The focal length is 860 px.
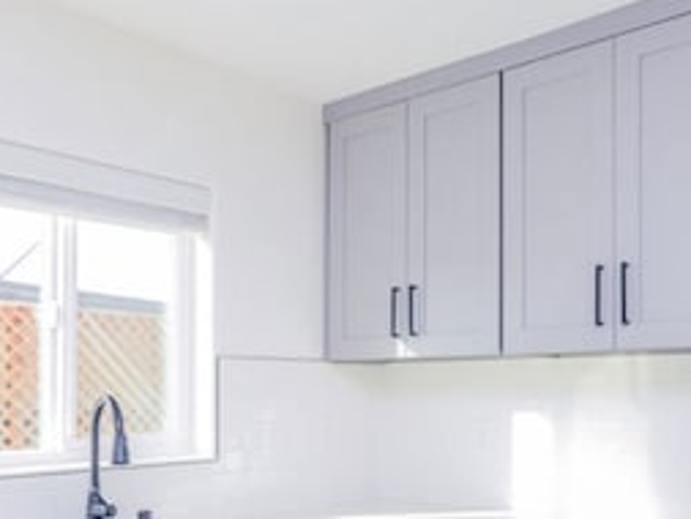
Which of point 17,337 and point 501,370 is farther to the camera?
point 501,370

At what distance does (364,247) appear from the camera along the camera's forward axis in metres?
3.01

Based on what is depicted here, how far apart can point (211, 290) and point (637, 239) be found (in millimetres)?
1330

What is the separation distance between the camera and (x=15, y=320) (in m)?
2.46

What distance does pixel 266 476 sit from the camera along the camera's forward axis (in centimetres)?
286

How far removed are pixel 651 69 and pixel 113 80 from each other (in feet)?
4.95

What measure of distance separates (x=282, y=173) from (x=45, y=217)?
0.85m

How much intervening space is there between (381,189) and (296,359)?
657 millimetres

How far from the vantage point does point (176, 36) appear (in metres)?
2.69

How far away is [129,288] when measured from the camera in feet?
8.91

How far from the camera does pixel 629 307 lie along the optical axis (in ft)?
7.39

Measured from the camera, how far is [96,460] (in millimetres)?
2370

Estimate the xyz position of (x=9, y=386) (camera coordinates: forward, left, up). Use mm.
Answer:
(2415, 916, -358)

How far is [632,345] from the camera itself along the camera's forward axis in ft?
7.33

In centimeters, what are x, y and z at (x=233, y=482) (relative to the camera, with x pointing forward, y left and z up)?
(276, 36, -73)

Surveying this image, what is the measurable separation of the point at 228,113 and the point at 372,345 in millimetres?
899

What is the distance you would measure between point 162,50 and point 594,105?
130 centimetres

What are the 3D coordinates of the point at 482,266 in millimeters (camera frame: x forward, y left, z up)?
(2636, -424, -28)

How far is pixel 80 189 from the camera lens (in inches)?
99.8

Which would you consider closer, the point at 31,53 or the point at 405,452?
the point at 31,53
